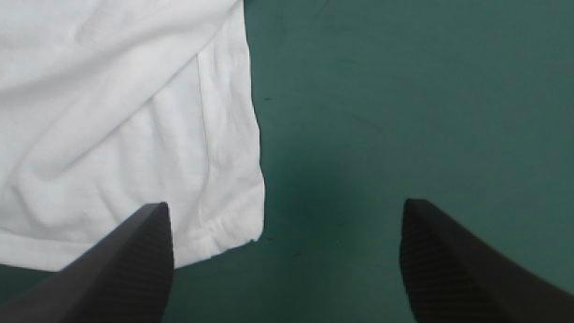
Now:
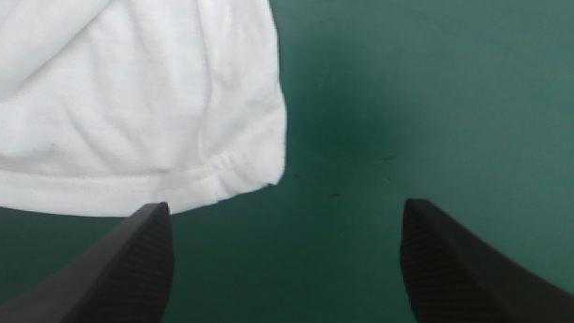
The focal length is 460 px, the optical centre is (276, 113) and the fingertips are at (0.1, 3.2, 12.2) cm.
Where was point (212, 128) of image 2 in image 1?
[209, 199]
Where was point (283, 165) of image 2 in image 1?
[262, 226]
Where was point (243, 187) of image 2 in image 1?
[231, 243]
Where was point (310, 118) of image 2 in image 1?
[282, 193]
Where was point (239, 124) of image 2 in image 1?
[230, 196]
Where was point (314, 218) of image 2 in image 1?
[284, 273]
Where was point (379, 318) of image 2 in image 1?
out of view
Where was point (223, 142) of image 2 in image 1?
[217, 209]
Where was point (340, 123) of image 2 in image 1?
[304, 197]
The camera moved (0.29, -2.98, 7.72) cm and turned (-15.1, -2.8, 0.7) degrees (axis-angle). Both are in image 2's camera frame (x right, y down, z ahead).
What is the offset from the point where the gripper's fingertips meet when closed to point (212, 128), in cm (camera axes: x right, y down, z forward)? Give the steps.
In image 1: (209, 199)
Lens distortion: small
With the camera's turn undone = (209, 199) rotated by (15.1, 2.8, -0.7) degrees = (233, 77)
Disparity in y = 77 - 128 = -51 px
Pixels from centre = 77 - 113 = -36 px
Depth = (focal length × move down - pixels from centre × move ahead) / disparity = (460 × (-2.98) - (-36) × 7.72) / (-51) = (-1370.8 - (-277.92)) / (-51) = -1092.88 / (-51) = 21.4 cm
Right of the camera = (x - centre x) × depth / focal length = (212 - 276) × 21.4 / 460 = -3.0 cm
Down from the camera = (y - centre y) × depth / focal length = (128 - 113) × 21.4 / 460 = 0.7 cm
Offset = (right, down, depth) - fingertips = (-3.0, 0.7, 21.4) - (0.1, 3.2, 12.2) = (-3.1, -2.5, 9.2) cm
Would closing now pinch that exact spot? no
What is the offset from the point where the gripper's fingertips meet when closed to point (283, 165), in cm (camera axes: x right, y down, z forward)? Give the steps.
In image 1: (262, 226)
Lens distortion: small
With the camera's turn undone = (262, 226) rotated by (15.1, 2.8, -0.7) degrees = (285, 103)
Disparity in y = 103 - 165 = -62 px
Pixels from centre = 103 - 113 = -10 px
Depth = (focal length × move down - pixels from centre × move ahead) / disparity = (460 × (-2.98) - (-10) × 7.72) / (-62) = (-1370.8 - (-77.2)) / (-62) = -1293.6 / (-62) = 20.9 cm
Right of the camera = (x - centre x) × depth / focal length = (283 - 276) × 20.9 / 460 = 0.3 cm
Down from the camera = (y - centre y) × depth / focal length = (165 - 113) × 20.9 / 460 = 2.4 cm
Offset = (right, down, depth) - fingertips = (0.3, 2.4, 20.9) - (0.1, 3.2, 12.2) = (0.2, -0.8, 8.7) cm
Would closing now pinch that exact spot? no
